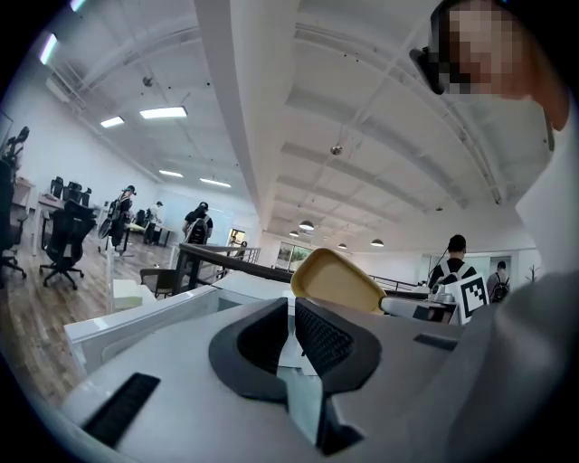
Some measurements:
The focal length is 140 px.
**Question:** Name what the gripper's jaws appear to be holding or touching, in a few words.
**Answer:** a thin, pale, flat object

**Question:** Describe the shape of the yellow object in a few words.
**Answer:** rectangular with rounded corners

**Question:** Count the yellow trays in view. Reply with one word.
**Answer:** One

**Question:** Checking: how far is the spot at pixel (375, 266) from my camera right now in centimeters?
**Answer:** Approximately 572cm

**Question:** Is the spot at pixel (334, 170) at a shallower depth than the spot at pixel (395, 141)? Return a boolean.
**Answer:** False

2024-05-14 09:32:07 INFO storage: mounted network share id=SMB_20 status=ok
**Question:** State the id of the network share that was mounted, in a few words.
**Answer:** SMB_20

**Question:** Camera distance of the container at (336, 280) in centimeters?
**Answer:** Approximately 24cm

**Question:** distance camera the spot at pixel (407, 159)
I need it in centimeters.
**Answer:** Approximately 216cm

